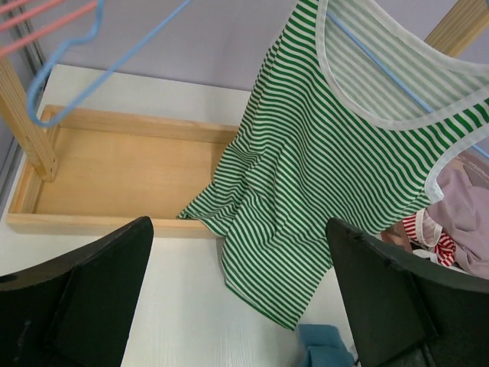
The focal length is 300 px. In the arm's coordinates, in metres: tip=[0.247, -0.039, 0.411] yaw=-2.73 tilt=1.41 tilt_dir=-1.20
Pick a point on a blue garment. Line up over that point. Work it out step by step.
Blue garment: pixel (326, 351)
Going straight down, the gripper lands at: (180, 320)
Gap right in the image: about 0.220 m
Gap up in the image: about -0.044 m
Image right, in the arm's axes = (cos(yaw), sin(yaw)) = (cos(-2.73), sin(-2.73)) = (-0.916, -0.400)
Image up, in the arm's axes = (-sin(yaw), cos(yaw)) = (0.400, -0.916)
Move = gap right * image right + gap up * image up = 0.220 * (-0.916, -0.400) + (-0.044) * (0.400, -0.916) = (-0.219, -0.048) m
Goal = tip + move = (0.247, -0.039) + (-0.219, -0.048) = (0.028, -0.087) m
Length of the move = sqrt((-0.219)^2 + (-0.048)^2) = 0.224 m
Lined up already (within 0.02 m)? 0.224 >= 0.02, so no
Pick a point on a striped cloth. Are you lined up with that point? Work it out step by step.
Striped cloth: pixel (333, 141)
Going straight down, the gripper lands at: (180, 320)
Gap right in the image: about 0.184 m
Gap up in the image: about 0.231 m
Image right, in the arm's axes = (cos(yaw), sin(yaw)) = (cos(-2.73), sin(-2.73)) = (-0.916, -0.400)
Image up, in the arm's axes = (-sin(yaw), cos(yaw)) = (0.400, -0.916)
Move = gap right * image right + gap up * image up = 0.184 * (-0.916, -0.400) + 0.231 * (0.400, -0.916) = (-0.076, -0.285) m
Goal = tip + move = (0.247, -0.039) + (-0.076, -0.285) = (0.171, -0.324) m
Length of the move = sqrt((-0.076)^2 + (-0.285)^2) = 0.295 m
Lined up (within 0.02 m)? 0.295 >= 0.02, so no
